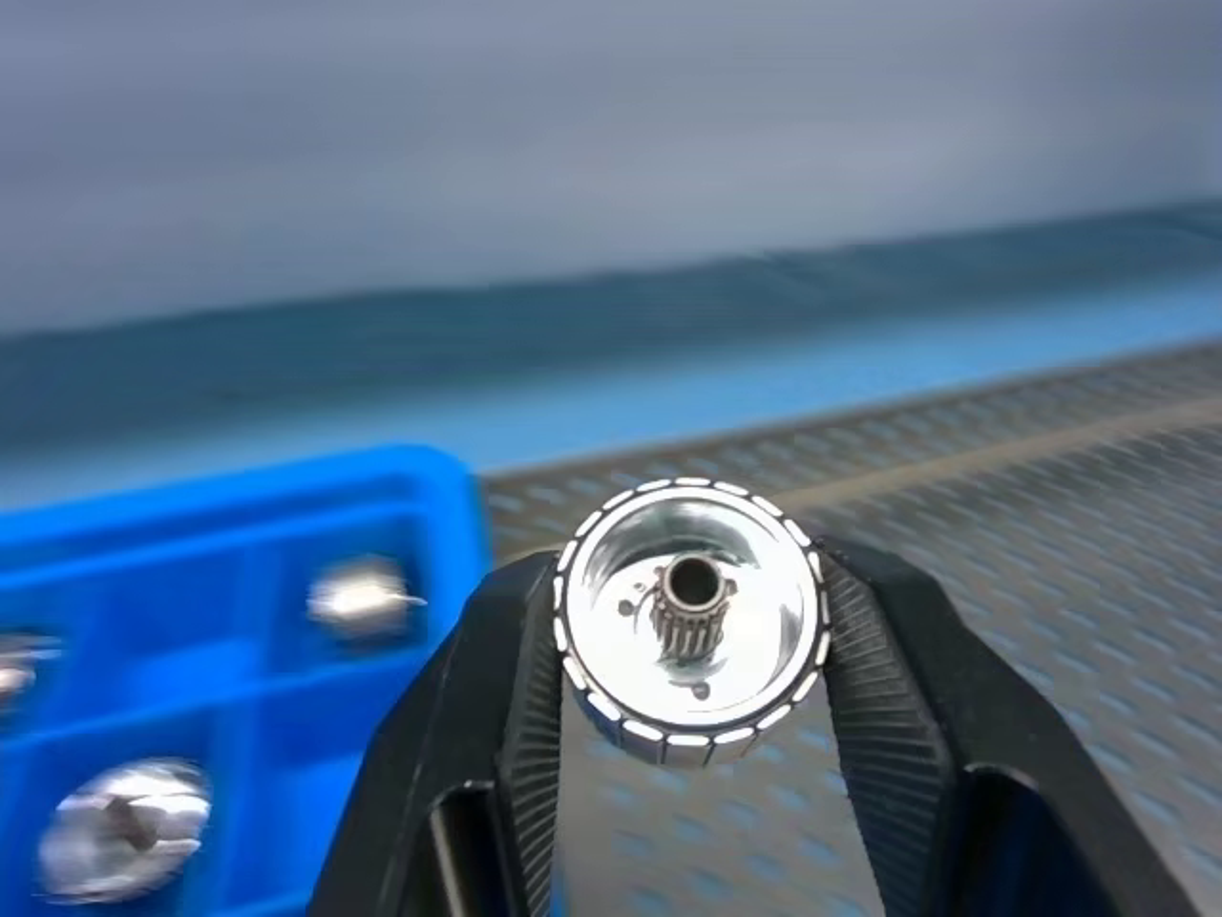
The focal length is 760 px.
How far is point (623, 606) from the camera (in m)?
0.099
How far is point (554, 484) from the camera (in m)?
0.288
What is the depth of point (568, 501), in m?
0.281
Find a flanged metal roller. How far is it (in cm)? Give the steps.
Position in the image: (694, 635)
Edges: (666, 479), (717, 761)
Size in the image = √((717 - 666)² + (761 - 479)²) = 287 px
Actual size ≈ 3.6 cm
Distance from the camera = focal length · actual size / size in the image = 760 · 3.6 / 287 = 9.5 cm
